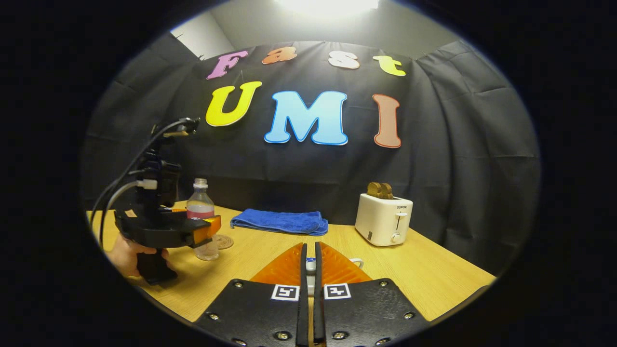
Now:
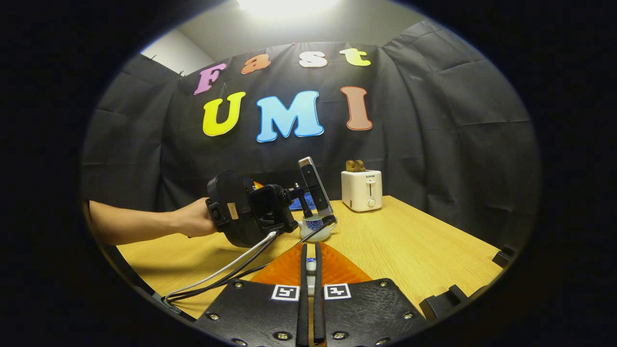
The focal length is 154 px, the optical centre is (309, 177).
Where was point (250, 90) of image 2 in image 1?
[268, 82]
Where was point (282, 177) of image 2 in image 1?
[287, 189]
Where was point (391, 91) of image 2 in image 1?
[424, 108]
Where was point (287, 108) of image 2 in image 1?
[307, 107]
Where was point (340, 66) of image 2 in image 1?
[372, 71]
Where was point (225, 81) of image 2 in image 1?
[243, 69]
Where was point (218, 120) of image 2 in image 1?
[224, 109]
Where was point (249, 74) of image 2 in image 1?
[270, 64]
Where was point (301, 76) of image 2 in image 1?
[328, 75]
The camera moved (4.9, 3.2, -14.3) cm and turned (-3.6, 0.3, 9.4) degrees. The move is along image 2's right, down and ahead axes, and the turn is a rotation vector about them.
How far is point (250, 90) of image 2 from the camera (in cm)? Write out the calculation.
In image 1: (268, 82)
Lens distortion: too large to triangulate
Depth ~ 76.1 cm
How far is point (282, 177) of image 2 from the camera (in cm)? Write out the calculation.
In image 1: (287, 189)
Lens distortion: small
With the camera's turn undone = (287, 189) rotated by (3.6, -0.3, -9.4) degrees = (288, 183)
Disparity in x = 288 - 282 = 6 px, too small to triangulate
Depth ~ 78.5 cm
